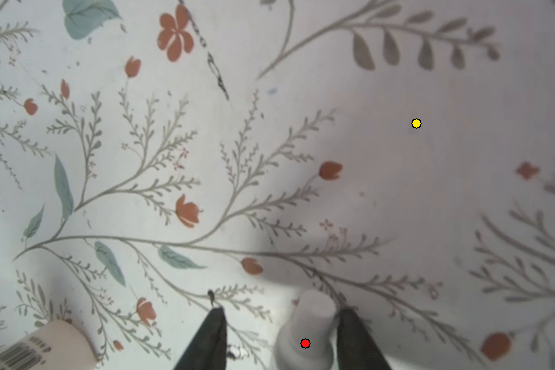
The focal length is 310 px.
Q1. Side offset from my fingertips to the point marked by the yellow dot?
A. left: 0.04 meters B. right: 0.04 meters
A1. B

